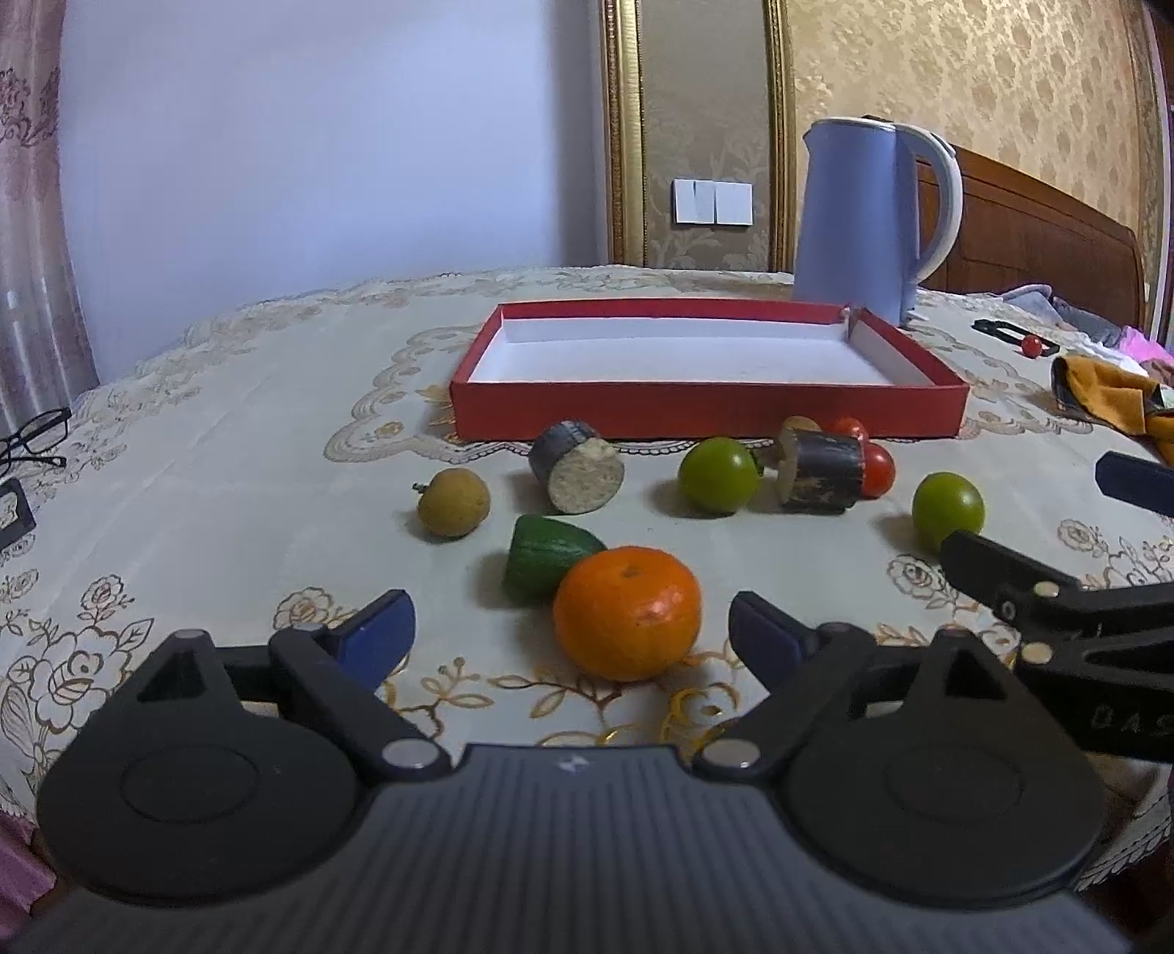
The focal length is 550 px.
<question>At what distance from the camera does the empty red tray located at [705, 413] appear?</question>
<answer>28 centimetres</answer>
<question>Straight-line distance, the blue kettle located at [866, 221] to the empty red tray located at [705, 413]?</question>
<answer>38 centimetres</answer>
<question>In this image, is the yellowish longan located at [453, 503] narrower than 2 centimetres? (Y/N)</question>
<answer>N</answer>
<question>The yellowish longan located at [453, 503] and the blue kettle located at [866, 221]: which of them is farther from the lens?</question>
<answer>The blue kettle</answer>
